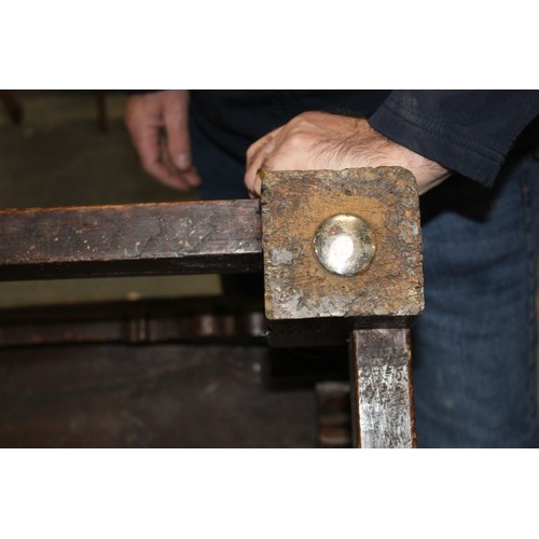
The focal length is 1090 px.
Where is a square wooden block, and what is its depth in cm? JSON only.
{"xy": [303, 264], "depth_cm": 47.1}
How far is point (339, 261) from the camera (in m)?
0.469
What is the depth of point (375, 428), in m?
0.486
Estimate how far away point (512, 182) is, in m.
0.697
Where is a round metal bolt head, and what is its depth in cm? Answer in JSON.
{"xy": [344, 245], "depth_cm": 46.9}
